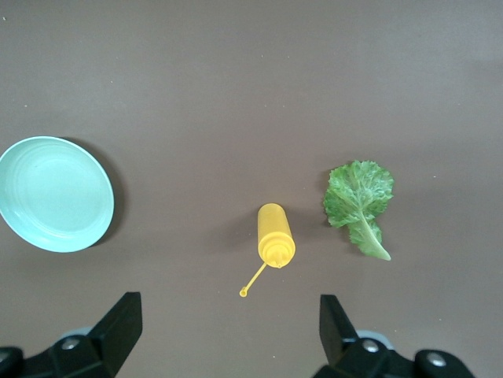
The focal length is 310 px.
Input: If the yellow squeeze bottle near (277, 246) and the green lettuce leaf were packed into a tray keeping their left-to-right order from the photo, which end would the green lettuce leaf go in, right or left?
a. left b. right
Output: b
Input: If the photo is flipped horizontally, on which side of the green lettuce leaf would the yellow squeeze bottle near (277, 246) appear: right or left?
a. left b. right
Output: b
